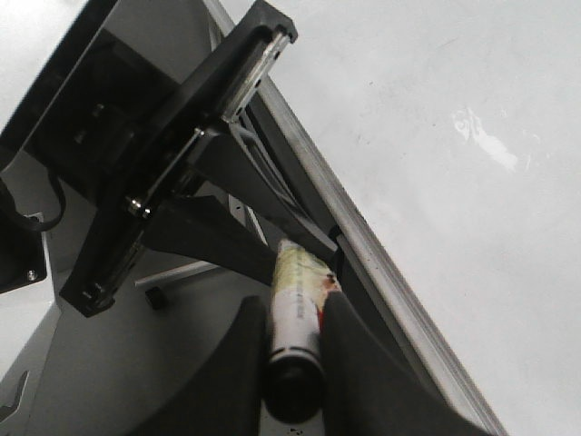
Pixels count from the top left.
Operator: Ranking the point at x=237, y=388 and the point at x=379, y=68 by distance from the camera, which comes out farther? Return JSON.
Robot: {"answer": "point at x=379, y=68"}
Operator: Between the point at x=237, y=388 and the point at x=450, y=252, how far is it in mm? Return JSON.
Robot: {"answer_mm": 229}
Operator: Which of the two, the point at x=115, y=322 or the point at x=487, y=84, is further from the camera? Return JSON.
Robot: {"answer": "point at x=115, y=322"}
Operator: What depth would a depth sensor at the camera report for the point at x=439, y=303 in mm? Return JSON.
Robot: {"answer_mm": 274}
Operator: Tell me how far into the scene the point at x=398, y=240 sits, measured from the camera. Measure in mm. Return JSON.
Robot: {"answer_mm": 305}
